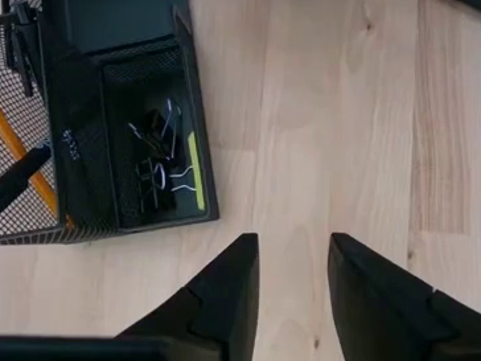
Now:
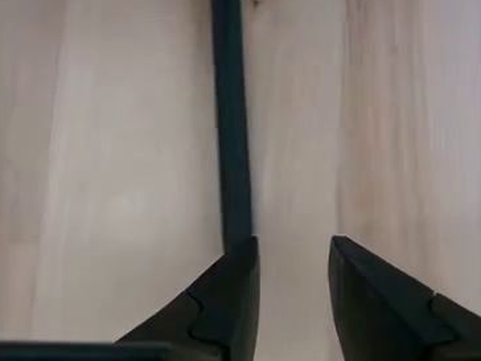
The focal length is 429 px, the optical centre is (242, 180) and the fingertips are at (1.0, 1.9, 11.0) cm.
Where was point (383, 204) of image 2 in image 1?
[439, 148]
